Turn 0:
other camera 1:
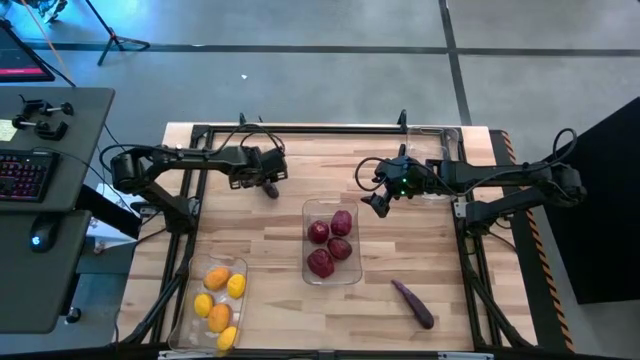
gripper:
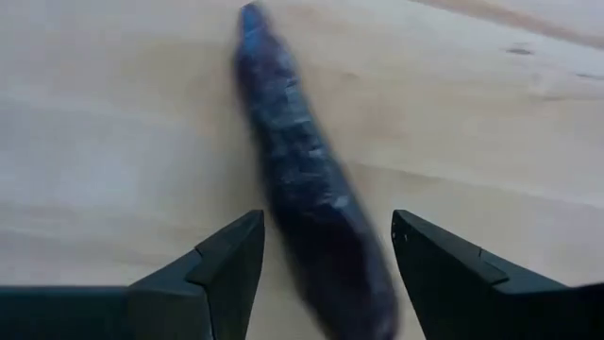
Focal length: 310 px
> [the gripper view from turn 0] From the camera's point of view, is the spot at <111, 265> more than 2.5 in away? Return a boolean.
true
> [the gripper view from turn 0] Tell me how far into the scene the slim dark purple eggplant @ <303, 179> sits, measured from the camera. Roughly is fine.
approximately 5 in
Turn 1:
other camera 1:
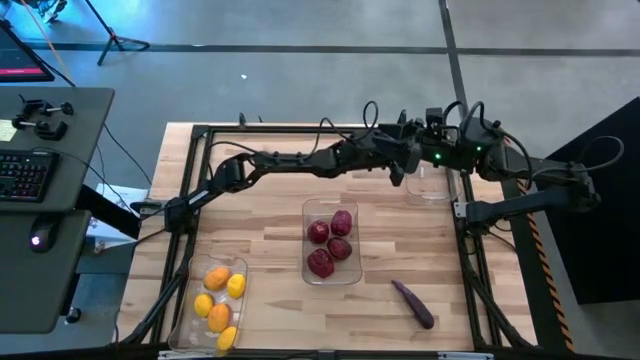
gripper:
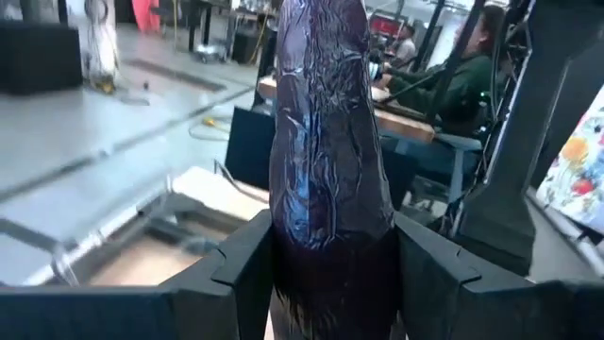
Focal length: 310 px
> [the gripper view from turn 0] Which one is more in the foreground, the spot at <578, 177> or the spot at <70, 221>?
the spot at <70, 221>
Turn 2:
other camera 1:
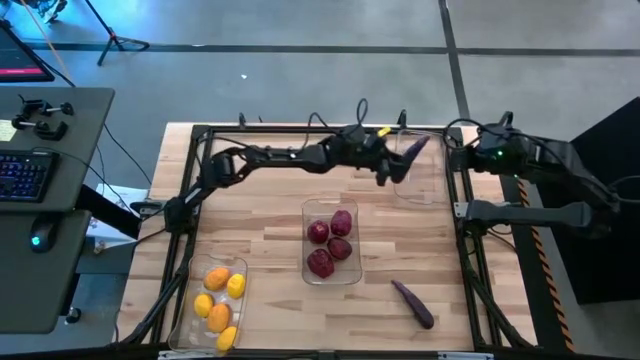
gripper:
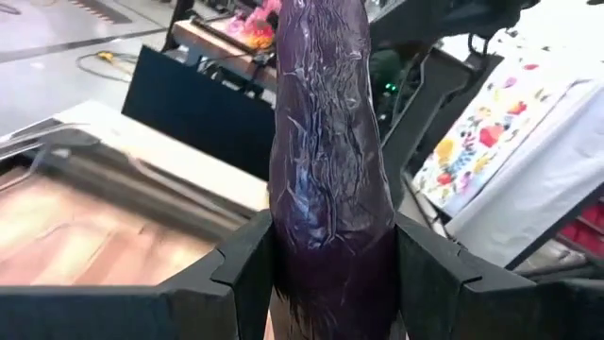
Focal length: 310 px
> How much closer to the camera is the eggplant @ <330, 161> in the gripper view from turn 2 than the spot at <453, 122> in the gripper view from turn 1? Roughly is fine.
53 in
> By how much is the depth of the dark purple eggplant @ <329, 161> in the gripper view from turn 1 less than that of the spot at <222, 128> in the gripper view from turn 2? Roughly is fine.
49 in
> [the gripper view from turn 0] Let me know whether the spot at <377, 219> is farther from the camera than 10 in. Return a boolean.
false
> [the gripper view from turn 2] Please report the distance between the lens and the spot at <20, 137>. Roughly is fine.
approximately 13 in
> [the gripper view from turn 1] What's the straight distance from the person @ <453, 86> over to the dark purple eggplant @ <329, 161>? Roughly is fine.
approximately 61 in
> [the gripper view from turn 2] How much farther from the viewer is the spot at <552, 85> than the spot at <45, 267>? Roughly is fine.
approximately 94 in
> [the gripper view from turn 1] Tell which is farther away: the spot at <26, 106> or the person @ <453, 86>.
the spot at <26, 106>
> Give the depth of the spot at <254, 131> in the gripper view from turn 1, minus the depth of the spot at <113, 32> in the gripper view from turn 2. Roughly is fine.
-60 in
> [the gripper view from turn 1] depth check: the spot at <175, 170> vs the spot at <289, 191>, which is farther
the spot at <175, 170>
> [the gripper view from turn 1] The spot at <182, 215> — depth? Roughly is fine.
approximately 16 in
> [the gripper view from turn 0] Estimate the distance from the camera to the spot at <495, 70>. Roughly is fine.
approximately 7 in
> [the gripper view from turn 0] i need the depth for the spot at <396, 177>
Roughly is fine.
approximately 6 in
